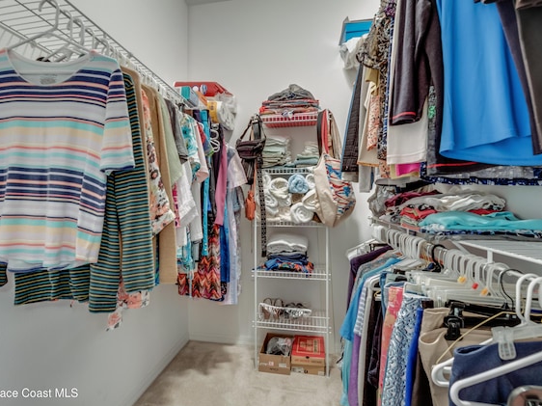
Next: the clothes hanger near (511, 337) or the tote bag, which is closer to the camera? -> clothes hanger
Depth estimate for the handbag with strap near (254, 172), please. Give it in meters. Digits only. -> 2.23
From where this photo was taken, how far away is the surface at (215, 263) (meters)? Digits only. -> 2.06
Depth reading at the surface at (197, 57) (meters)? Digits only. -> 2.60
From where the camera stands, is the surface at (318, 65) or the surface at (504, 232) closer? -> surface at (504, 232)
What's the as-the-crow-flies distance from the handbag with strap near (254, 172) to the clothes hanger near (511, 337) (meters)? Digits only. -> 1.66
